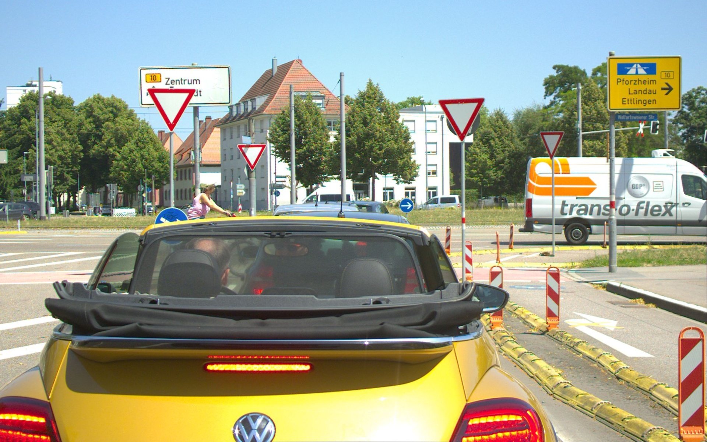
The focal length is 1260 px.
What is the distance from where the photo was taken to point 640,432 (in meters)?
8.12

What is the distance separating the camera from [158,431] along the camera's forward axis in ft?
11.1

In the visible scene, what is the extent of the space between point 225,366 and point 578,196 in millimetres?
35268

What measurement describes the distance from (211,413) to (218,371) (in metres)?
0.12

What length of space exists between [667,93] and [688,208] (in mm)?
12494

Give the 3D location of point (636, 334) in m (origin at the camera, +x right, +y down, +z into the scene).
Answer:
(3.31, 1.36, 14.63)

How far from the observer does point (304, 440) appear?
3308mm

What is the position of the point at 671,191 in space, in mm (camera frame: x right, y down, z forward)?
(9504, -731, 37435)

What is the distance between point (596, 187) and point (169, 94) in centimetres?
1954

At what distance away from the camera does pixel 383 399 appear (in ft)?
11.3

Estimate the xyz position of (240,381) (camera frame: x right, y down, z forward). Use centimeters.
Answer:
(-31, 45, 348)

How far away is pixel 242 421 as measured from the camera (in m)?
3.36

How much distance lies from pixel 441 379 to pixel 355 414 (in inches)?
11.8

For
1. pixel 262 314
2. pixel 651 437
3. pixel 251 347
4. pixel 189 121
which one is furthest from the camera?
pixel 189 121

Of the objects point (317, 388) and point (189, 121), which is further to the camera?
point (189, 121)

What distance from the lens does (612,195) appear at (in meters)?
37.7

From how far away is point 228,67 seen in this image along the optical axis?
1004 inches

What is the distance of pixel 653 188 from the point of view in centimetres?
3763

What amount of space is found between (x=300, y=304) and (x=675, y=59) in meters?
22.3

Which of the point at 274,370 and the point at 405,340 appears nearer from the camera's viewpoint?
the point at 274,370

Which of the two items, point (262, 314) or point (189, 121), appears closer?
point (262, 314)

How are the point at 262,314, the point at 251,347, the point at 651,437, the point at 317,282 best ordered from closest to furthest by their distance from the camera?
1. the point at 251,347
2. the point at 262,314
3. the point at 317,282
4. the point at 651,437

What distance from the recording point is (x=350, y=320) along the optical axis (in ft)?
12.4
